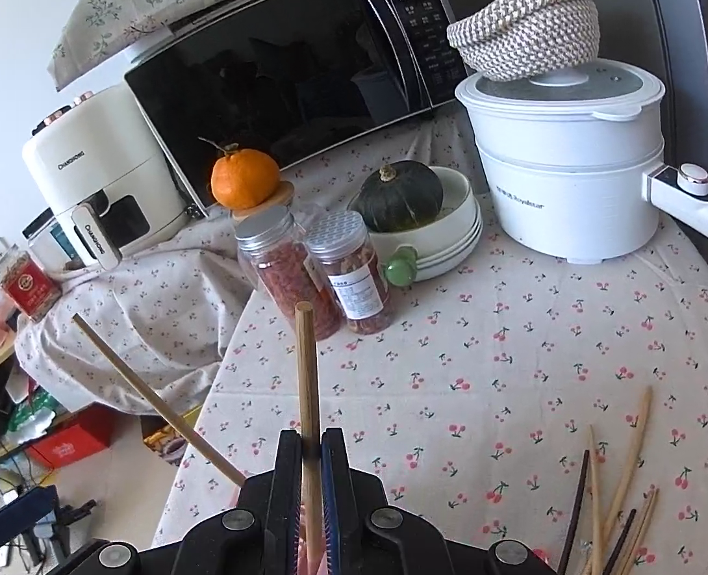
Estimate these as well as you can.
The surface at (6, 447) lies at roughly sixty-eight centimetres from the camera.
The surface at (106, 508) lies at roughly seventy centimetres from the camera.
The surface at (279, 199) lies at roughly forty-six centimetres from the camera.
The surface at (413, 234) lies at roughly forty centimetres from the camera.
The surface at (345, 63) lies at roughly forty-nine centimetres from the camera.
